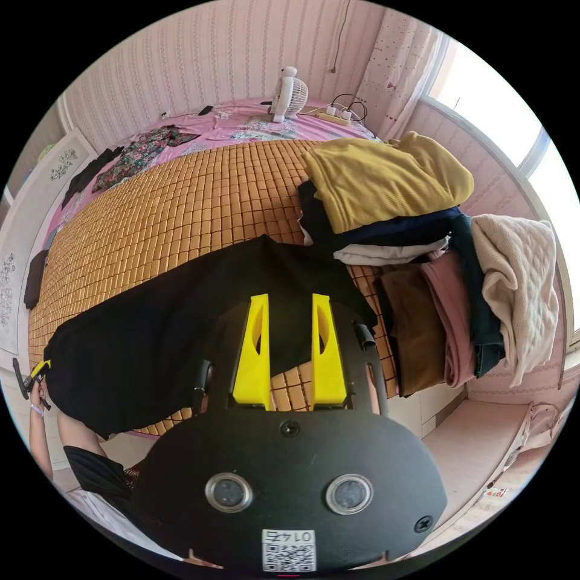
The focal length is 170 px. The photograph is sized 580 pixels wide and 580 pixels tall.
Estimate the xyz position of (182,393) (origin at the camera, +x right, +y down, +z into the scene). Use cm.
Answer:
(-16.7, 15.4, 21.0)

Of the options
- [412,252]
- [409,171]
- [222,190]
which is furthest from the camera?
[222,190]

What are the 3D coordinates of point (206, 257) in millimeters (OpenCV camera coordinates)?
(-151, -68, 287)

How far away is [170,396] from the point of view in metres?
0.20

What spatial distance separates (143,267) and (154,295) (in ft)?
0.33

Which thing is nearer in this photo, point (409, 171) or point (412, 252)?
point (409, 171)

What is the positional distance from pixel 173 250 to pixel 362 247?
0.37m

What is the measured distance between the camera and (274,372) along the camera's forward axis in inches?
9.46

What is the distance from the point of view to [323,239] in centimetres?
24.8

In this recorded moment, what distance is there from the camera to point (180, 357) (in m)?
0.23

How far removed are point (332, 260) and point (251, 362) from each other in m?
0.26

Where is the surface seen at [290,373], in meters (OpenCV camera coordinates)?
(0.004, 0.119, 0.242)

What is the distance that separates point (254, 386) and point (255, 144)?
695mm

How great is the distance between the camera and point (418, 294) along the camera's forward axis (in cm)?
22.9

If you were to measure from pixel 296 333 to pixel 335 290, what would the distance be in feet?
0.32

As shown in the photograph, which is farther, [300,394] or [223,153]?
[223,153]

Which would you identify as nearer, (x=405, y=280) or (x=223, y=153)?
(x=405, y=280)

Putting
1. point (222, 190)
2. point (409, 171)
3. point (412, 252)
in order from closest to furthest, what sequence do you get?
1. point (409, 171)
2. point (412, 252)
3. point (222, 190)

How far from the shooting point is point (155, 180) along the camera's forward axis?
0.38m

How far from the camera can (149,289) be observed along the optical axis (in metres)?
0.26

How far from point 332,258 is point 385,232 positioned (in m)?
0.10

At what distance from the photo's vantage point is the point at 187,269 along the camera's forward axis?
0.28m

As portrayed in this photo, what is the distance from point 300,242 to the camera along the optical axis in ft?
1.02
